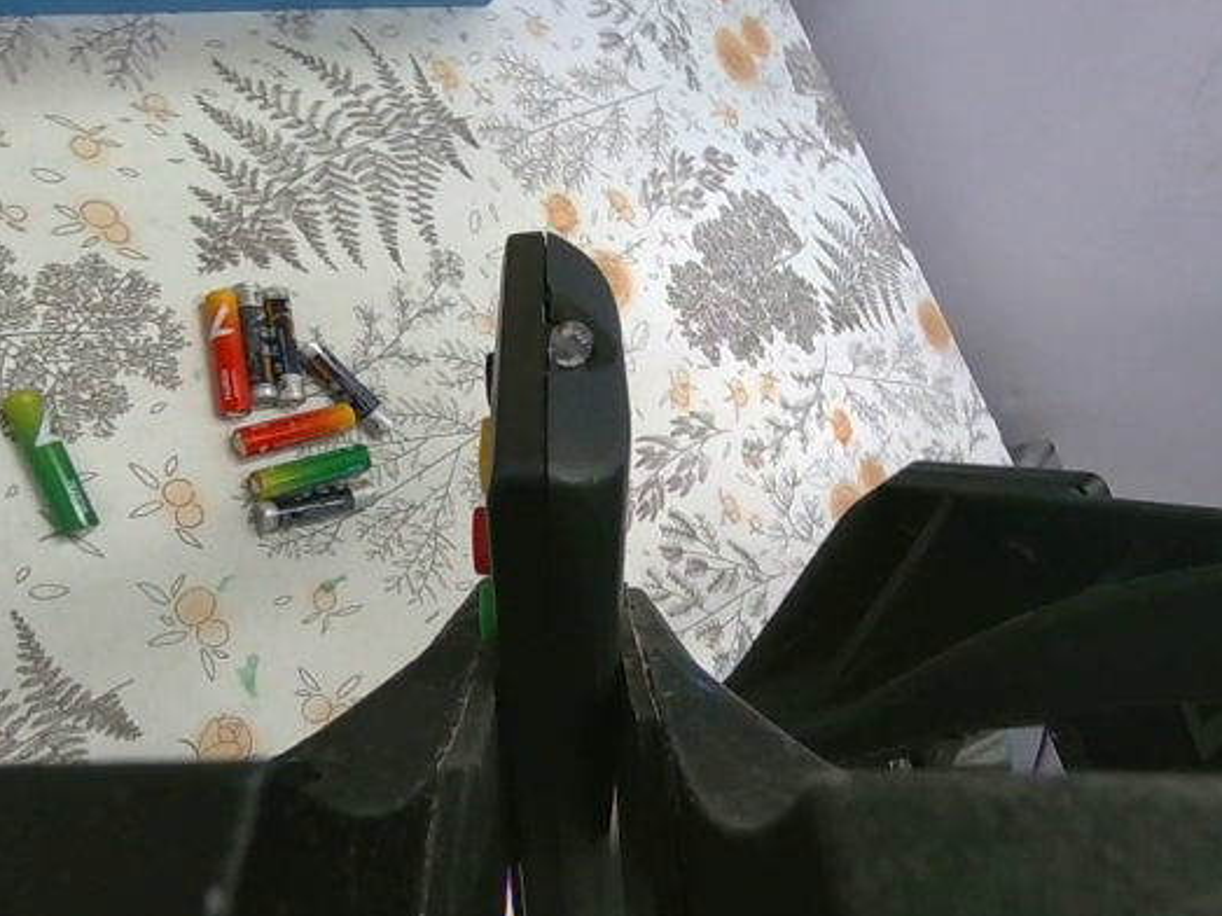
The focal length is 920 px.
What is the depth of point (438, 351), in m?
0.370
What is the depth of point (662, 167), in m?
0.503
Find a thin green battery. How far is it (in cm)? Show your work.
Pixel: (24, 407)
Opposite edges: (17, 391), (82, 531)
Size in pixels = √((82 − 17)² + (531 − 391)²) = 154 px
Actual size ≈ 4.3 cm
Depth = focal length × actual size / size in pixels = 920 × 4.3 / 154 = 25.7 cm
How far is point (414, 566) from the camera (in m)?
0.337
